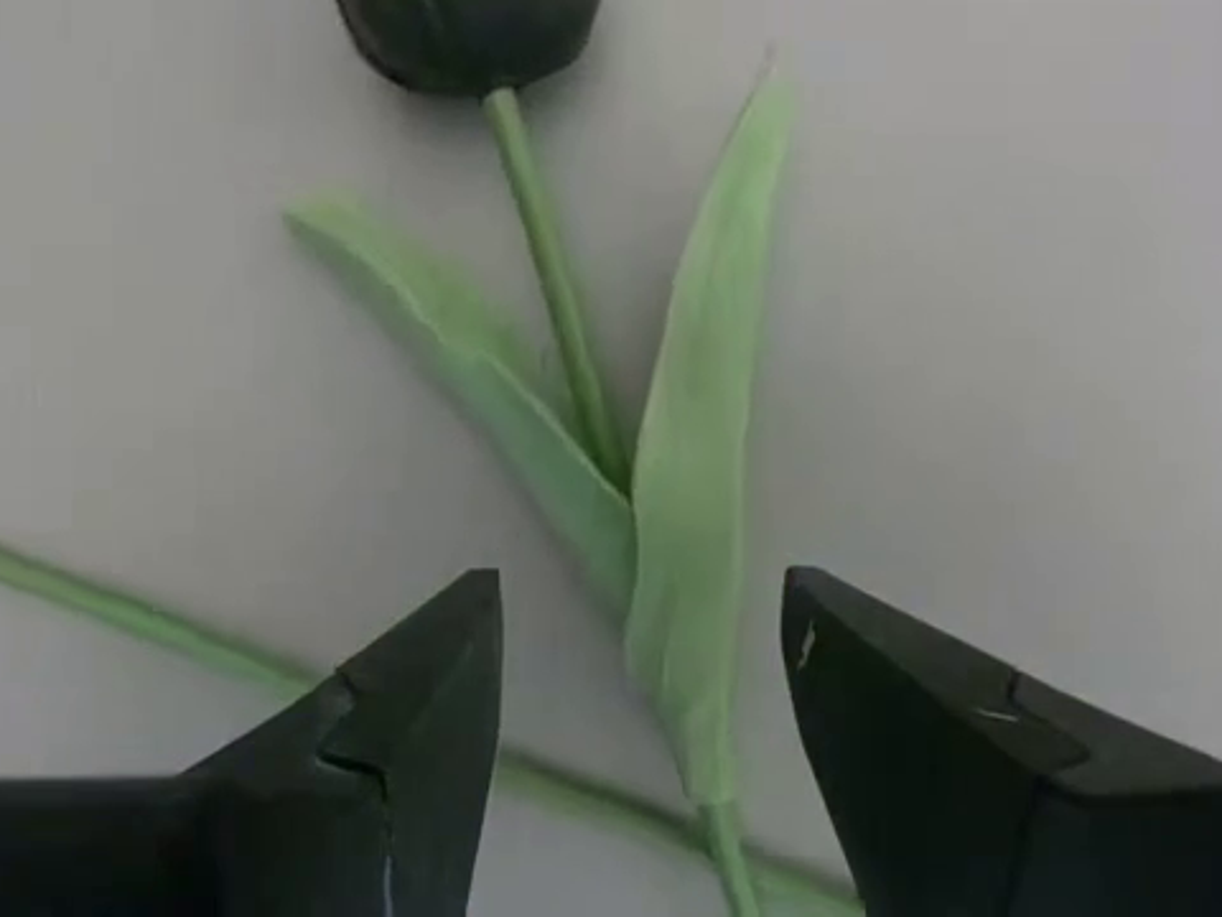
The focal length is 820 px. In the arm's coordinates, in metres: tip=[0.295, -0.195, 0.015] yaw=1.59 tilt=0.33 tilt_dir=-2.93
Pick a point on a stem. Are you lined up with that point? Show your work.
Stem: pixel (556, 278)
Going straight down, the gripper lands at: (642, 588)
Error right in the picture ≈ -0.013 m
Error up in the picture ≈ 0.046 m
Picture right, in the arm's axes = (cos(yaw), sin(yaw)) = (cos(1.59), sin(1.59)) = (-0.019, 1.000)
Picture up, in the arm's axes = (-sin(yaw), cos(yaw)) = (-1.000, -0.019)
Move = error right × picture right + error up × picture up = -0.013 × (-0.019, 1.000) + 0.046 × (-1.000, -0.019) = (-0.046, -0.014) m
Goal = tip + move = (0.295, -0.195) + (-0.046, -0.014) = (0.249, -0.209) m
Distance to move = √((-0.046)² + (-0.014)²) = 0.048 m
Lined up (within 0.02 m)? 0.048 ≥ 0.02, so no
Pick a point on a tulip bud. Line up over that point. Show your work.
Tulip bud: pixel (449, 47)
Going straight down, the gripper lands at: (642, 588)
Error right in the picture ≈ -0.027 m
Error up in the picture ≈ 0.075 m
Picture right, in the arm's axes = (cos(yaw), sin(yaw)) = (cos(1.59), sin(1.59)) = (-0.019, 1.000)
Picture up, in the arm's axes = (-sin(yaw), cos(yaw)) = (-1.000, -0.019)
Move = error right × picture right + error up × picture up = -0.027 × (-0.019, 1.000) + 0.075 × (-1.000, -0.019) = (-0.074, -0.028) m
Goal = tip + move = (0.295, -0.195) + (-0.074, -0.028) = (0.221, -0.223) m
Distance to move = √((-0.074)² + (-0.028)²) = 0.079 m
Already lined up (within 0.02 m)? 0.079 ≥ 0.02, so no
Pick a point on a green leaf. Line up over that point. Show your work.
Green leaf: pixel (693, 431)
Going straight down, the gripper lands at: (642, 588)
Error right in the picture ≈ 0.007 m
Error up in the picture ≈ 0.023 m
Picture right, in the arm's axes = (cos(yaw), sin(yaw)) = (cos(1.59), sin(1.59)) = (-0.019, 1.000)
Picture up, in the arm's axes = (-sin(yaw), cos(yaw)) = (-1.000, -0.019)
Move = error right × picture right + error up × picture up = 0.007 × (-0.019, 1.000) + 0.023 × (-1.000, -0.019) = (-0.023, 0.007) m
Goal = tip + move = (0.295, -0.195) + (-0.023, 0.007) = (0.272, -0.188) m
Distance to move = √((-0.023)² + 0.007²) = 0.024 m
Already lined up (within 0.02 m)? 0.024 ≥ 0.02, so no
